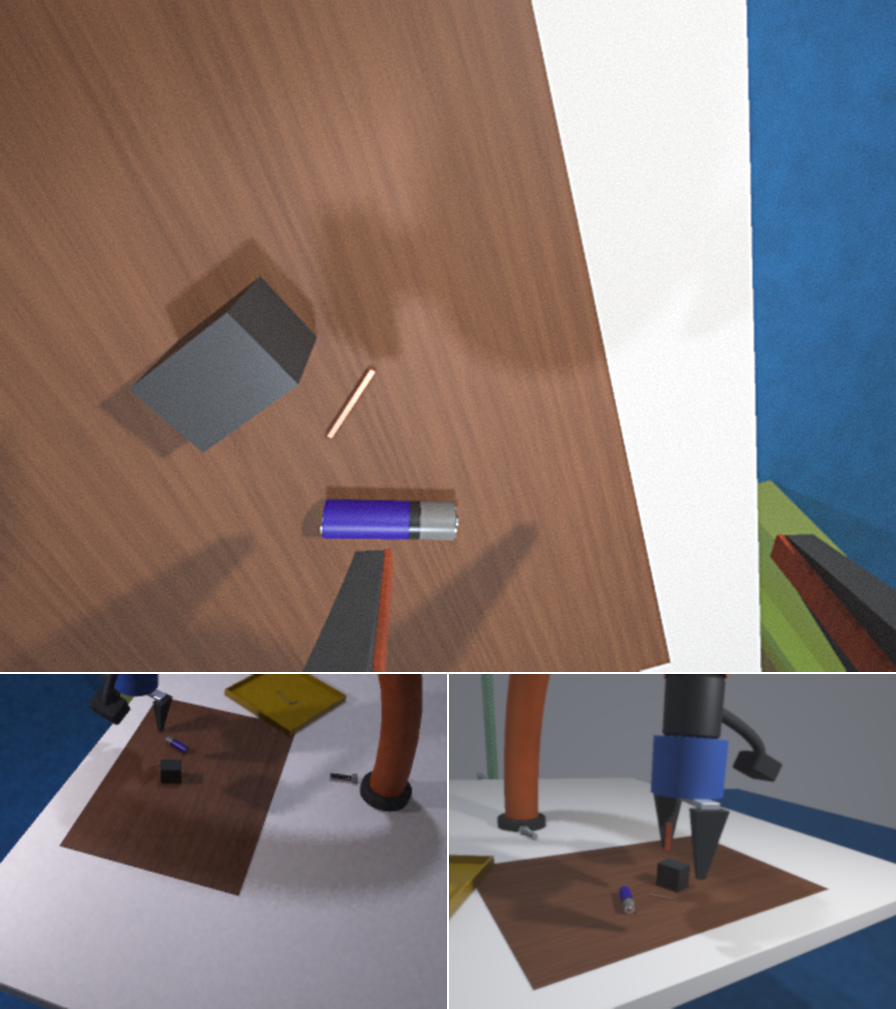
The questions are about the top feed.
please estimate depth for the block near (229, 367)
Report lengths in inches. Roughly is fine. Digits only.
6

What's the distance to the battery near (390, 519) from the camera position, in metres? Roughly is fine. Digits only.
0.19

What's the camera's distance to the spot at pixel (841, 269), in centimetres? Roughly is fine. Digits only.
104

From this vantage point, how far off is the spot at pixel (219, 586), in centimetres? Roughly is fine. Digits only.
21

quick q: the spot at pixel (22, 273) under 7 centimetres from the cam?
no

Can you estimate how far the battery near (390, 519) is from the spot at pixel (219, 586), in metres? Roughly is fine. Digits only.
0.09

